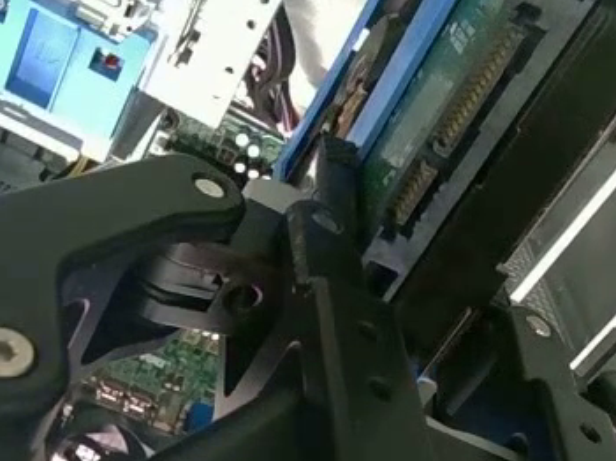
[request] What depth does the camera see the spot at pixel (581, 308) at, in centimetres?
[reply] about 34.6 cm
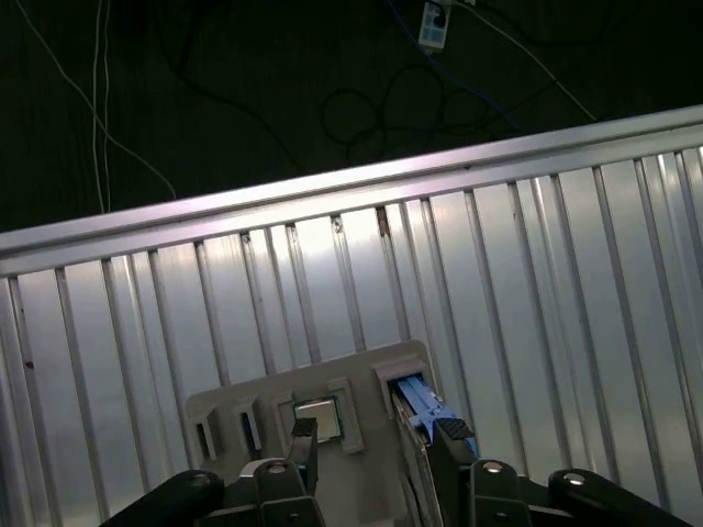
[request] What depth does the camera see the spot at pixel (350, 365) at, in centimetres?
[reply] about 36.8 cm
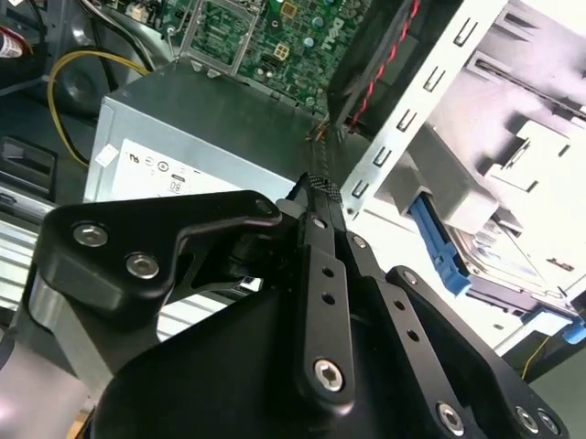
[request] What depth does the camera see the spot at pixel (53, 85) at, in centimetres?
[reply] about 28.5 cm
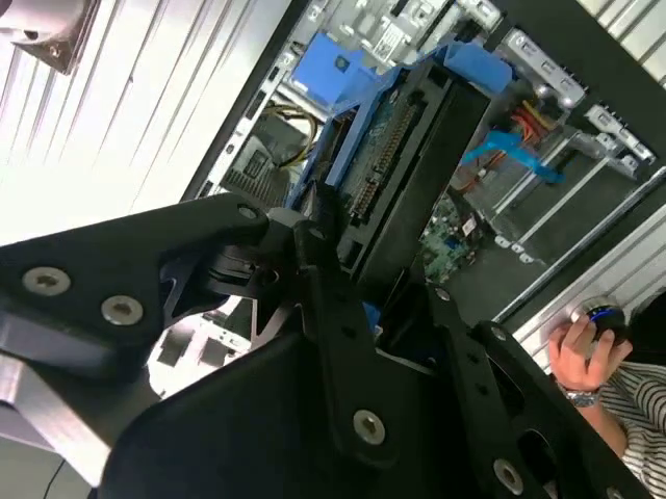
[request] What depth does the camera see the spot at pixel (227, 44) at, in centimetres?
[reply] about 46.5 cm
